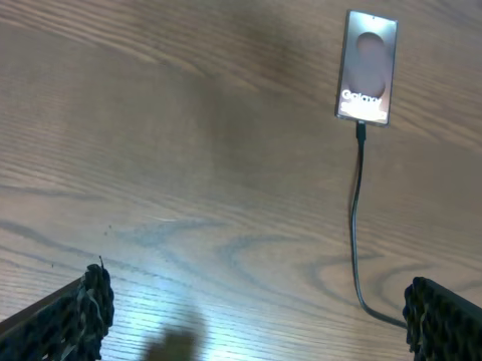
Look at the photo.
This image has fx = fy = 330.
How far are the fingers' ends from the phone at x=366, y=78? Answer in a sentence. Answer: The distance from the fingertips to the phone at x=366, y=78 is 42.7 cm.
